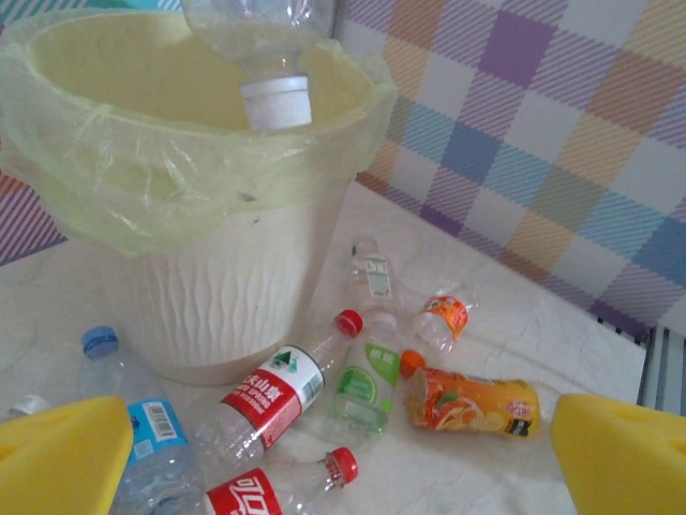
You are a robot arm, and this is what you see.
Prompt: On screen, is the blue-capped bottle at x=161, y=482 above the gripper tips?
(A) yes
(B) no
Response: B

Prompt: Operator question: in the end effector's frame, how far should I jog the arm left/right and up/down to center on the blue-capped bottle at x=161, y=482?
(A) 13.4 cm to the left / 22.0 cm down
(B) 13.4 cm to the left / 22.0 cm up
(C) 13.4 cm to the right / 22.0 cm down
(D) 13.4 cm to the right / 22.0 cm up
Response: A

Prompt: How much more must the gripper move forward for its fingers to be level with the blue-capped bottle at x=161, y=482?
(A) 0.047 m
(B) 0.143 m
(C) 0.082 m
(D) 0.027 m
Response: B

